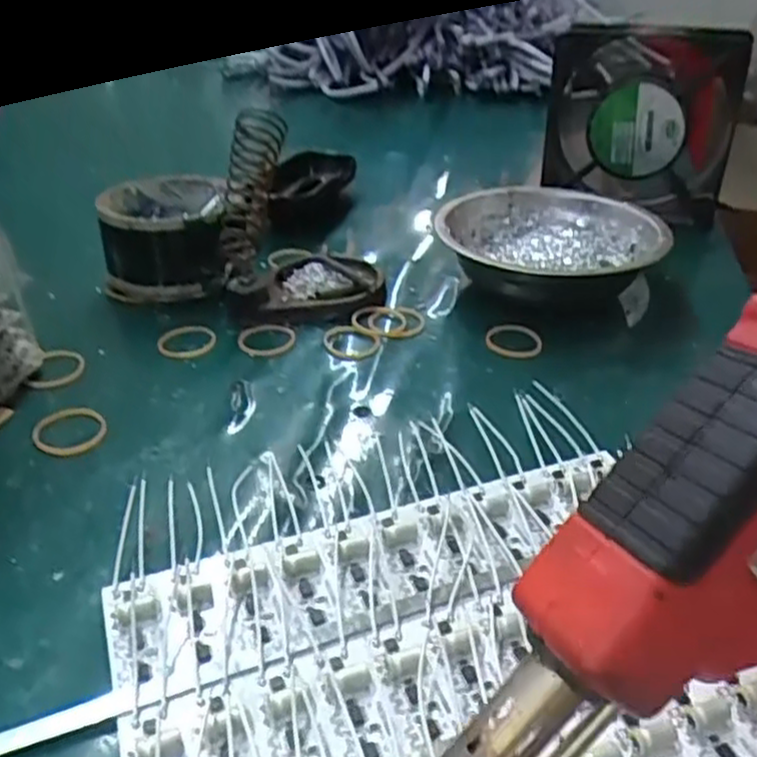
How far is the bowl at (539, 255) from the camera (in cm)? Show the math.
Edge pixels: (433, 219), (673, 246)
True span ≈ 13.9 cm
Apparent span = √((673 - 433)² + (246 - 219)²) = 242 px
Focal length ≈ 750 px
Distance = focal length × true span / apparent span = 750 × 13.9 / 242 = 43.1 cm
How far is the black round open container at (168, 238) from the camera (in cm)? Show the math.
Edge pixels: (96, 209), (223, 209)
True span ≈ 7.7 cm
Apparent span = 223 - 96 = 127 px
Distance = focal length × true span / apparent span = 750 × 7.7 / 127 = 45.5 cm
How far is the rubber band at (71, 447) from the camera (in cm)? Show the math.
Edge pixels: (33, 444), (106, 420)
True span ≈ 3.3 cm
Apparent span = √((106 - 33)² + (444 - 420)²) = 77 px
Distance = focal length × true span / apparent span = 750 × 3.3 / 77 = 32.1 cm
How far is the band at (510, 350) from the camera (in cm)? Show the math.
Edge pixels: (484, 338), (542, 346)
True span ≈ 3.0 cm
Apparent span = √((542 - 484)² + (346 - 338)²) = 59 px
Distance = focal length × true span / apparent span = 750 × 3.0 / 59 = 38.1 cm
